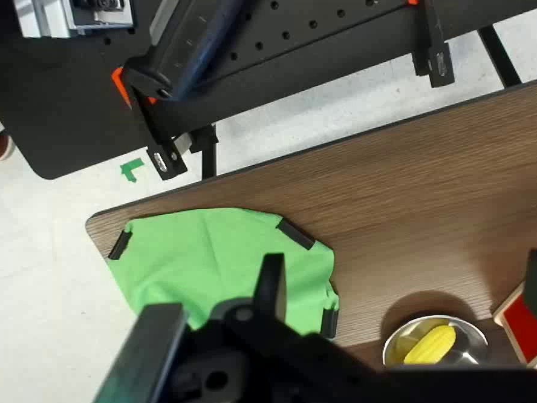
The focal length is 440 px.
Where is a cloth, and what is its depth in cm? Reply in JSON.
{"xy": [188, 262], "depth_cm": 56.1}
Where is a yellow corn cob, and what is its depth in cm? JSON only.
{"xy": [438, 339], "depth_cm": 57.1}
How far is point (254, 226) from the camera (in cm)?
53.4
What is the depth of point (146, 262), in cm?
56.6
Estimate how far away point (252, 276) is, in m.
0.568
